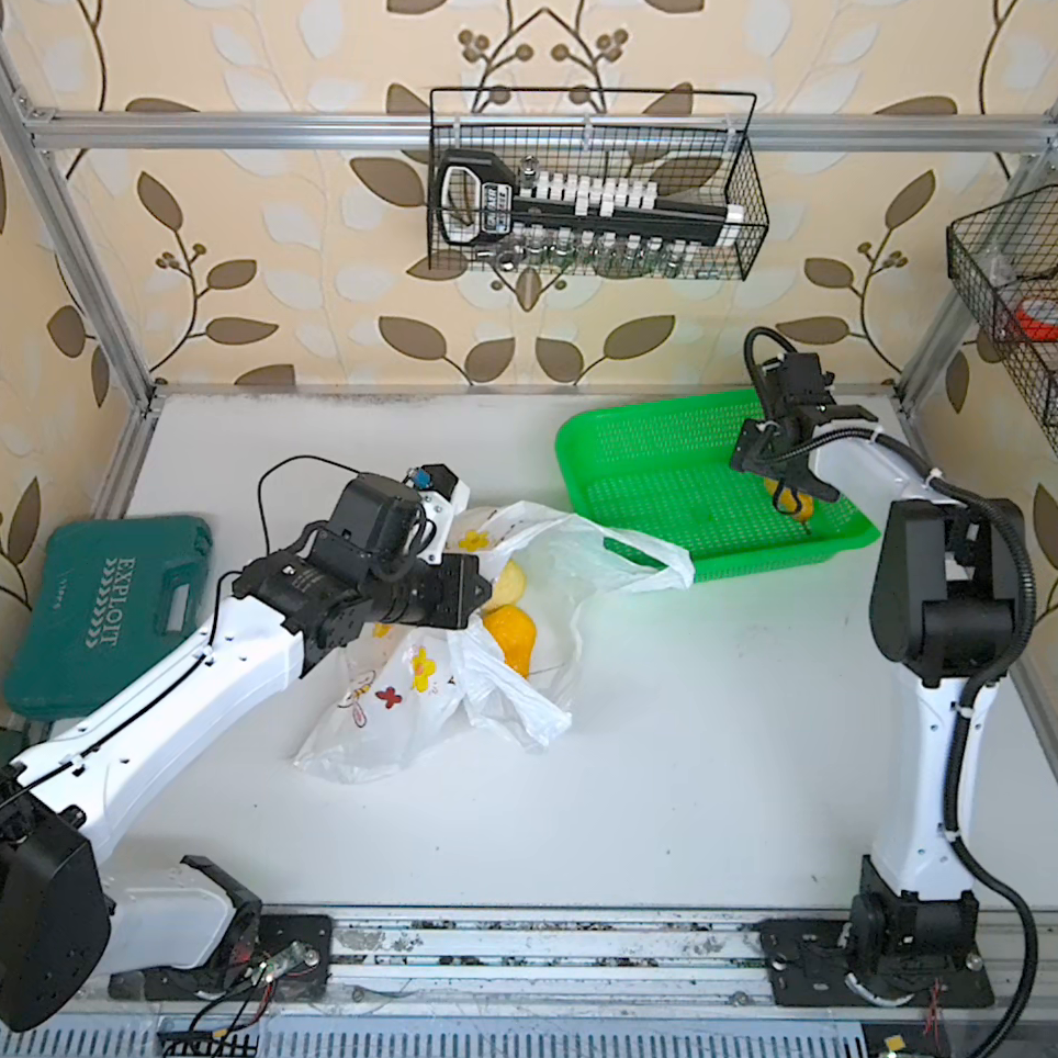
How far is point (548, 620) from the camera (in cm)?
97.4
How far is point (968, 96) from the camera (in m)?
0.926
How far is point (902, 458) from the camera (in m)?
0.698
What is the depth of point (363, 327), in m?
1.189
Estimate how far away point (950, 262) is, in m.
0.907
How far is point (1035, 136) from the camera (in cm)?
93.5
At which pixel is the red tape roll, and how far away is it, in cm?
(1042, 319), 82.8 cm
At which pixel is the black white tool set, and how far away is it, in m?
(484, 198), 0.855 m
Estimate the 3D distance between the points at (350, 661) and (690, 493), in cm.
51.1
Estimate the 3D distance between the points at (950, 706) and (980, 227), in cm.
54.0
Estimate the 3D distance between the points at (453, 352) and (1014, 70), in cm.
76.2
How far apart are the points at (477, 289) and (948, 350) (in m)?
0.701
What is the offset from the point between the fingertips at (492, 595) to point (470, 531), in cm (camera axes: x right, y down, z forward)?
-2.2, -5.8, 7.5
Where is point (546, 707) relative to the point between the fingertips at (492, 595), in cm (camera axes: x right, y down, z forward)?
4.6, 8.5, -9.0
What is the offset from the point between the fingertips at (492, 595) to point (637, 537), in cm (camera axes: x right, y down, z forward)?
15.2, -5.4, 4.2
